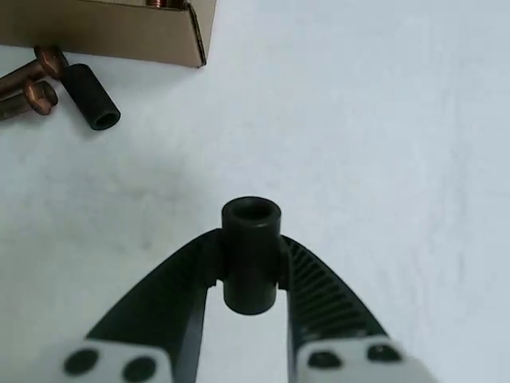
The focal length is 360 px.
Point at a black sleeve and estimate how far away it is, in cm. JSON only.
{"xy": [251, 253], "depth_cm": 12.1}
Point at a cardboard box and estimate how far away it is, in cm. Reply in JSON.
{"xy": [103, 33], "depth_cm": 19.9}
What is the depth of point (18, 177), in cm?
20.6
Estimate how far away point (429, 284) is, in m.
0.198
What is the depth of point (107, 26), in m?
0.192
